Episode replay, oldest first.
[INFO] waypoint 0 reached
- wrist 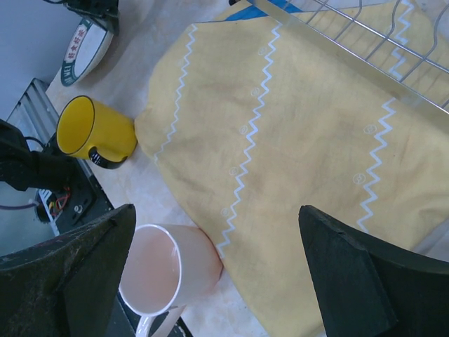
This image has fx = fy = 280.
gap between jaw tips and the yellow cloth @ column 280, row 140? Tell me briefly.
It's 18.1 centimetres.
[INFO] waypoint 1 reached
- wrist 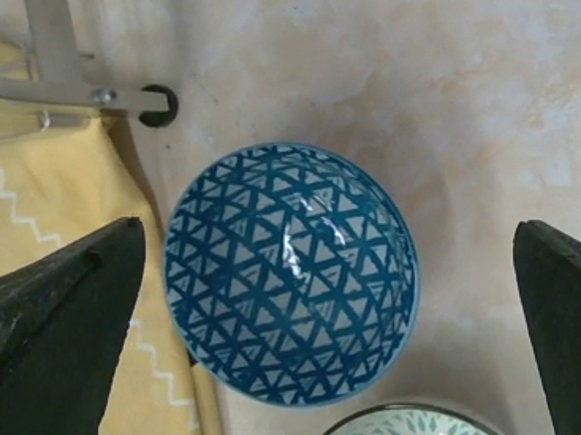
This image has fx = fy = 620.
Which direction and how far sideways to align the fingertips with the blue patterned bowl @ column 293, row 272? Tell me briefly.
Best guess: 2.2 centimetres left.
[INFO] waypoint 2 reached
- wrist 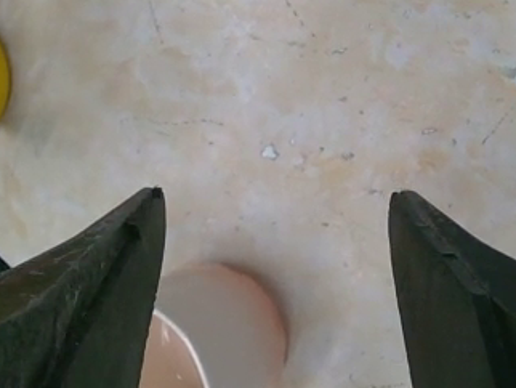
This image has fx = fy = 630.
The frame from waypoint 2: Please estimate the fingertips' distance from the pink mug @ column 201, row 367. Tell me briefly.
About 13.4 centimetres.
